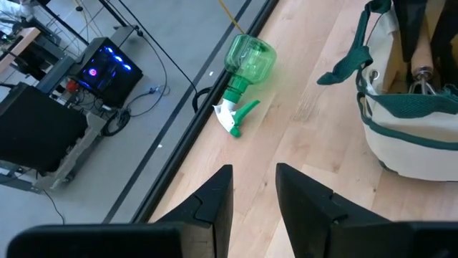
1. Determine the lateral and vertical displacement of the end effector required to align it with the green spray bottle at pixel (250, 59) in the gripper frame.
Right: 0.023m and up: 0.035m
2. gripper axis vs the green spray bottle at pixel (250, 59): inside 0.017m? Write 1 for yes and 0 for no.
0
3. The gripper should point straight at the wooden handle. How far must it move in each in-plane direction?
Right: 0.171m and up: 0.047m
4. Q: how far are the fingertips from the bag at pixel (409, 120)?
0.167m
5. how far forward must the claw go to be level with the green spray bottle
0.325m
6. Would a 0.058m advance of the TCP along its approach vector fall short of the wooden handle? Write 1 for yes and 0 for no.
1
